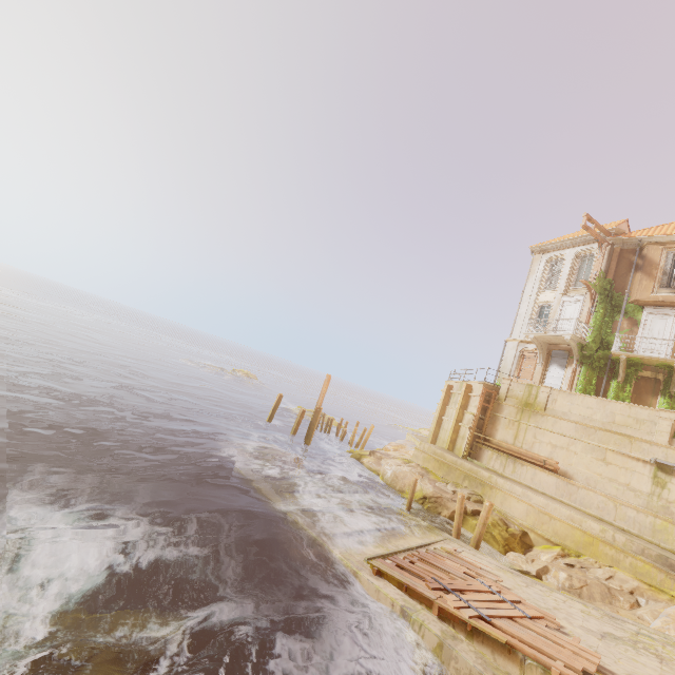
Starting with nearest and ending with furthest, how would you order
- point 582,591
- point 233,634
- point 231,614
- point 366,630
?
1. point 233,634
2. point 231,614
3. point 366,630
4. point 582,591

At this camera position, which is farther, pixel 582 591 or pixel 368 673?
pixel 582 591

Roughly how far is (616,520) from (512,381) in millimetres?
8375

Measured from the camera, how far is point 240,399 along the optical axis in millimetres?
39250

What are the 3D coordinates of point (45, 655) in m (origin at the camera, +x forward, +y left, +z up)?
(5.25, 4.53, -4.94)

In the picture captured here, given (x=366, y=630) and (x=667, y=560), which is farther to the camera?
(x=667, y=560)

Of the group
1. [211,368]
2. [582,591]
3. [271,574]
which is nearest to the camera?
[271,574]

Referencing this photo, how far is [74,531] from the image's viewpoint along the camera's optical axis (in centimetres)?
876

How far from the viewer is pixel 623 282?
22.6 m

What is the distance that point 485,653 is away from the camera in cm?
757

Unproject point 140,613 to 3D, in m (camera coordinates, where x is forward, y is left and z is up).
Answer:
(6.96, 4.06, -5.69)

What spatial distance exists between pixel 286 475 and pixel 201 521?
5525 mm

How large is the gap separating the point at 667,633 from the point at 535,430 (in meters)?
9.98

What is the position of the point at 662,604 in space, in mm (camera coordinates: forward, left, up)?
(11203, -10801, -8875)

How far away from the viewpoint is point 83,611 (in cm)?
645

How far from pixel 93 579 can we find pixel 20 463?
21.9 feet

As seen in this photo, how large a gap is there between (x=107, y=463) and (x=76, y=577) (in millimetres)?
7011

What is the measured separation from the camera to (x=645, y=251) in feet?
71.8

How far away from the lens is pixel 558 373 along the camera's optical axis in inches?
940

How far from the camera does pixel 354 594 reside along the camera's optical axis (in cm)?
940

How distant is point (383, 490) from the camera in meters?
20.0

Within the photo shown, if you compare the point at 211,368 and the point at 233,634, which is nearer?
the point at 233,634

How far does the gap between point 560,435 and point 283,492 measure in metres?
14.8
